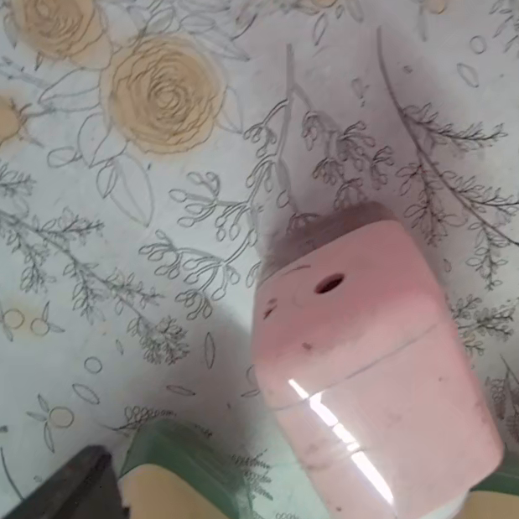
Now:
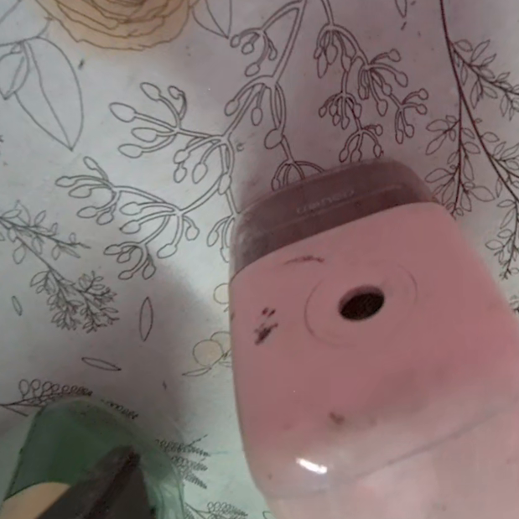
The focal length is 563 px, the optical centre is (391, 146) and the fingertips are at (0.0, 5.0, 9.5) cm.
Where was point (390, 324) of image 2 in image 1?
[344, 290]
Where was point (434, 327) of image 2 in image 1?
[371, 285]
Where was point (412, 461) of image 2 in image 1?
[364, 376]
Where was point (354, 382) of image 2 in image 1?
[319, 325]
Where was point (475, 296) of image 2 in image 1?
[400, 264]
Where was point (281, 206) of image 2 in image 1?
[294, 248]
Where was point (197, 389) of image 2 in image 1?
[253, 408]
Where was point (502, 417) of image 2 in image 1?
[424, 341]
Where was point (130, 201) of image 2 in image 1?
[189, 259]
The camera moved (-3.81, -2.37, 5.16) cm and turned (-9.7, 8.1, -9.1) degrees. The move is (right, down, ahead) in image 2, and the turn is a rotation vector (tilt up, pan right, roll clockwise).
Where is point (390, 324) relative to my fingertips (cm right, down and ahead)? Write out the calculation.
Match in image 1: (344, 290)
Lens distortion: small
Corrected for the turn = (344, 290) rotated by (9.7, -8.1, 9.1) degrees = (250, 179)
Shift in y = 179 − 324 = -145 px
Pixels from centre = 179 − 146 = 33 px
Depth = (focal length × move down − pixels from centre × move ahead) ÷ shift = (563 × (-2.37) − 33 × 5.16) ÷ (-145) = (-1334.31 − 170.28) ÷ (-145) = -1504.59 ÷ (-145) = 10.4 cm
Right of the camera ≈ 0.0 cm
Down from the camera ≈ 3.0 cm
Offset = (right, down, depth) − fingertips = (0.0, 3.0, 10.4) − (0.0, 5.0, 9.5) = (0.0, -2.0, 0.9) cm
Would the fingertips close on that exact spot? no
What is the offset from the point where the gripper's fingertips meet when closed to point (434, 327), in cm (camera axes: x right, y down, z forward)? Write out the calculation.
Match in image 1: (371, 285)
Lens distortion: small
Corrected for the turn = (371, 285) rotated by (9.7, -8.1, 9.1) degrees = (278, 178)
Shift in x = 278 − 434 = -156 px
Pixels from centre = 278 − 391 = -113 px
Depth = (focal length × move right − pixels from centre × move ahead) ÷ shift = (563 × (-3.81) − (-113) × 5.16) ÷ (-156) = (-2145.03 − (-583.08)) ÷ (-156) = -1561.95 ÷ (-156) = 10.0 cm
Right of the camera ≈ 0.8 cm
Down from the camera ≈ 3.0 cm
Offset = (right, down, depth) − fingertips = (0.8, 3.0, 10.0) − (0.0, 5.0, 9.5) = (0.8, -2.0, 0.5) cm
Would the fingertips close on that exact spot? maybe
